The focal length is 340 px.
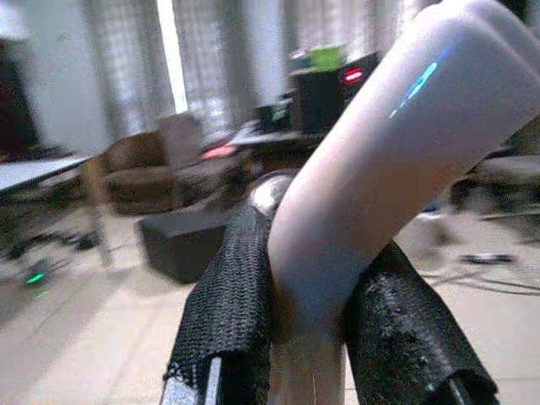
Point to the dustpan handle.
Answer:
(371, 186)

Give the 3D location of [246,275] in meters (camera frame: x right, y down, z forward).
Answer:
(-0.004, 0.014, 0.062)

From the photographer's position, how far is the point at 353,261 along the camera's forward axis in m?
0.064

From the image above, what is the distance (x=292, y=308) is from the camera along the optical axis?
71 millimetres

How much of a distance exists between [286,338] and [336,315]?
0.040ft

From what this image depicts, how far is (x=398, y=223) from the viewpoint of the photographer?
65mm

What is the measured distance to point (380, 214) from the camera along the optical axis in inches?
2.42

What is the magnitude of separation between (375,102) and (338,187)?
17 millimetres

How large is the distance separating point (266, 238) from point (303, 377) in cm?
3.4

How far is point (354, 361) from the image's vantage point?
0.217 feet

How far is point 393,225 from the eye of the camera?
0.210 ft

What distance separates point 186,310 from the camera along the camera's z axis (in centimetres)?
6.4

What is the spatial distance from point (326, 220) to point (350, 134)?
0.016 metres

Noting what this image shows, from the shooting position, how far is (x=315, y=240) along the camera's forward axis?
65 millimetres

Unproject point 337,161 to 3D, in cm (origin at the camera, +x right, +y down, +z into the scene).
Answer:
(1.2, -0.7, 6.3)
